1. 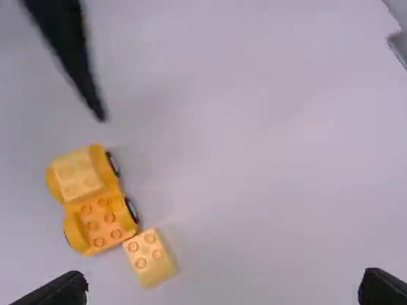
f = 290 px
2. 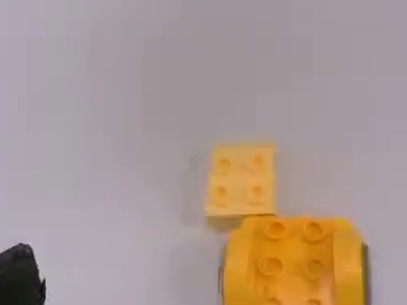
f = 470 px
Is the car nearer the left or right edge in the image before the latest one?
Left.
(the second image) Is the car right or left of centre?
Right.
